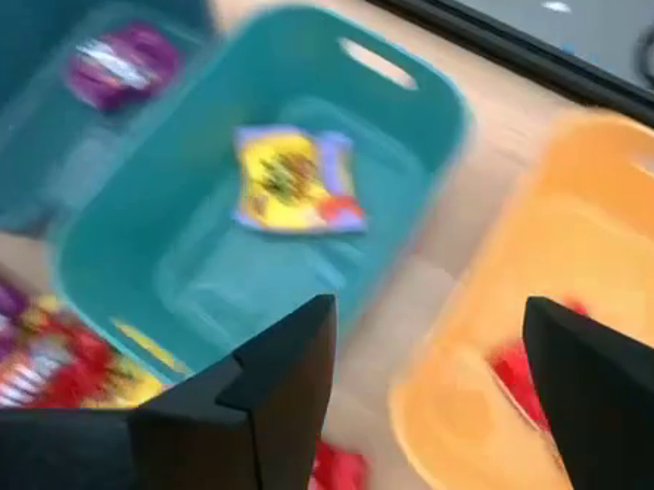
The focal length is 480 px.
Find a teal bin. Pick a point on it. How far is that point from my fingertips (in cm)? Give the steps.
Where the fingertips would meet: at (431, 310), depth ≈ 10.9 cm
Teal bin: at (177, 281), depth ≈ 29.9 cm
Forward = object depth - fingertip depth = 29.9 - 10.9 = 19.0 cm
Right of the fingertips ≈ -14.1 cm
Down from the fingertips ≈ 1.5 cm
Distance = √(forward² + right² + down²) = √(19.0² + (-14.1)² + 1.5²) = 23.7 cm
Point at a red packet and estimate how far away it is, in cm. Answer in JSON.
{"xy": [342, 468], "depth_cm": 24.8}
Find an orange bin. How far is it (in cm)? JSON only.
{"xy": [637, 233], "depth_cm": 30.4}
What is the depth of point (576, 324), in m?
0.088
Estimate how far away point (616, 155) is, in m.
0.267
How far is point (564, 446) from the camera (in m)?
0.087
